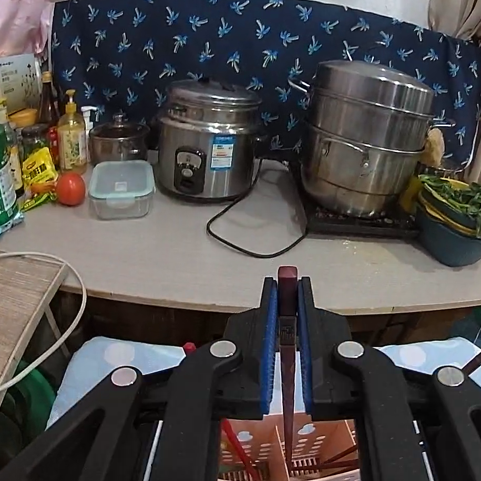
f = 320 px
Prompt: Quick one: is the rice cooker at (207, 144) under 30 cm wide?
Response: yes

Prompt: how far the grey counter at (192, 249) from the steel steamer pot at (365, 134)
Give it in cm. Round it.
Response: 40

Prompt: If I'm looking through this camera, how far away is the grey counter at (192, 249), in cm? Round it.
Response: 58

